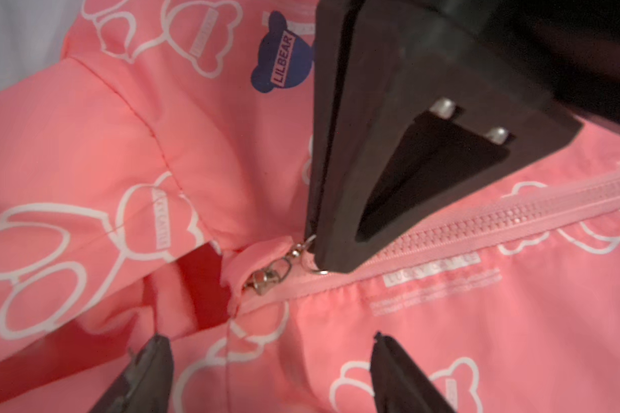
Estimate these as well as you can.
To come at the zipper located at (534, 205) from its side facing the gripper, should you approach it from its left or right, in the camera's view?
left

If the frame were rotated by two half-turns, where would the zipper located at (534, 205) sit relative to the slider located at (261, 280), right or left?
right

